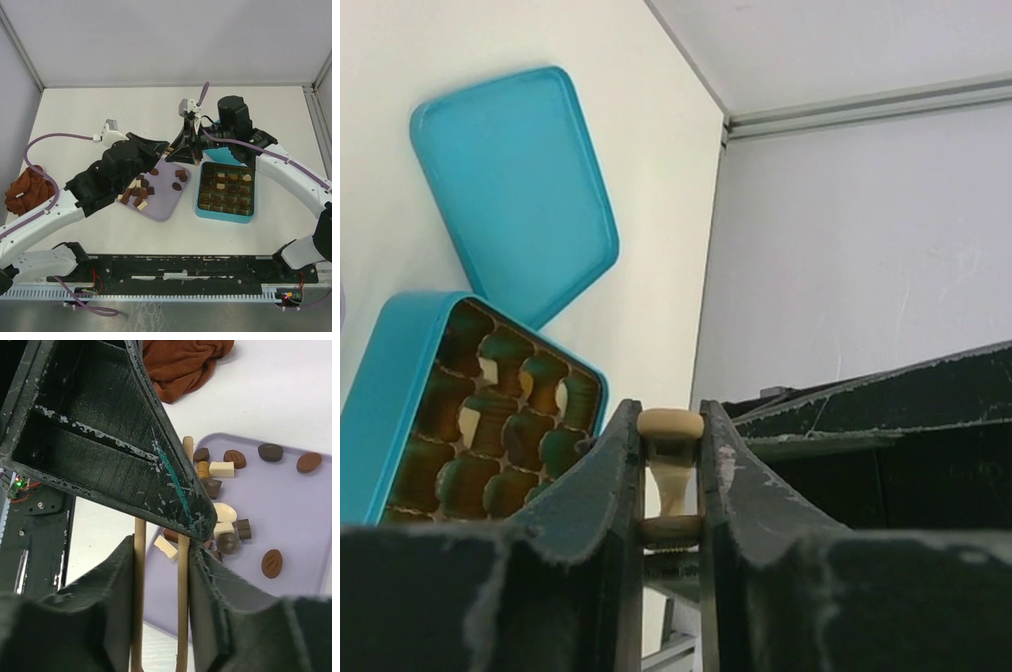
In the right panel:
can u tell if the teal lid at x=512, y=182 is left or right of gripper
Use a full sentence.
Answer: In the photo, the teal lid at x=512, y=182 is found to the left of the gripper.
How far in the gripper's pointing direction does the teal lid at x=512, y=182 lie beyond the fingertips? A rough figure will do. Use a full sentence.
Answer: Measured along the approach axis, the fingertips are short of the teal lid at x=512, y=182 by 32 centimetres.
